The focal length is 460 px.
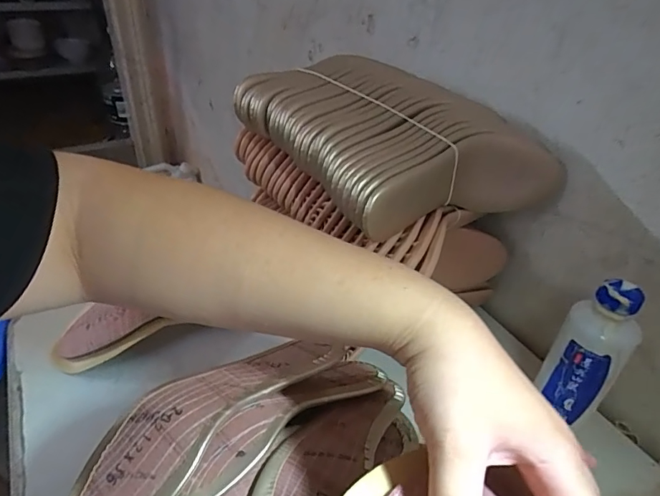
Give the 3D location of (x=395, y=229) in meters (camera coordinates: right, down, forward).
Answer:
(0.053, -0.015, 0.369)

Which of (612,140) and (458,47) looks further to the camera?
(458,47)

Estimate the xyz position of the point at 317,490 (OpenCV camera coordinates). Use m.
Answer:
(-0.008, 0.152, 0.285)

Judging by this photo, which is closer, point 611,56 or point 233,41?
point 611,56

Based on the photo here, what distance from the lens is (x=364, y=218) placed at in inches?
13.42

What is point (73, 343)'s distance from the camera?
49.2 cm

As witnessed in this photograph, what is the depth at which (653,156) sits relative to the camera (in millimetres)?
366

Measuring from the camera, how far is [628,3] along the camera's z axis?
34.7 cm

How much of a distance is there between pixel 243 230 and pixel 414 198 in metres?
0.170

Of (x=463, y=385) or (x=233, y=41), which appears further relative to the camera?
(x=233, y=41)

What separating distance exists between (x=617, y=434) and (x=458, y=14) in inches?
18.27

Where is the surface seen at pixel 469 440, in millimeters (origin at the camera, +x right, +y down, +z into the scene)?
(59, 81, 191)

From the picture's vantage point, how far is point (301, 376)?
338mm

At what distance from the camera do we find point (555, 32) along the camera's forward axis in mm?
412

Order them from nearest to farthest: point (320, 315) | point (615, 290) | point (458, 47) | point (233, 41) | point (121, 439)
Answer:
point (320, 315) < point (121, 439) < point (615, 290) < point (458, 47) < point (233, 41)

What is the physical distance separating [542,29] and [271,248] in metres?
0.351

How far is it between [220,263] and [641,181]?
0.354 metres

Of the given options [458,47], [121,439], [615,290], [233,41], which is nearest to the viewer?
[121,439]

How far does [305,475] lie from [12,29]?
2.715 m

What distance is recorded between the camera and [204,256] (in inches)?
9.93

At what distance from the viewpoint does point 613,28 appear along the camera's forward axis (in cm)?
36.1

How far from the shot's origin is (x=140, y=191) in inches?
10.47
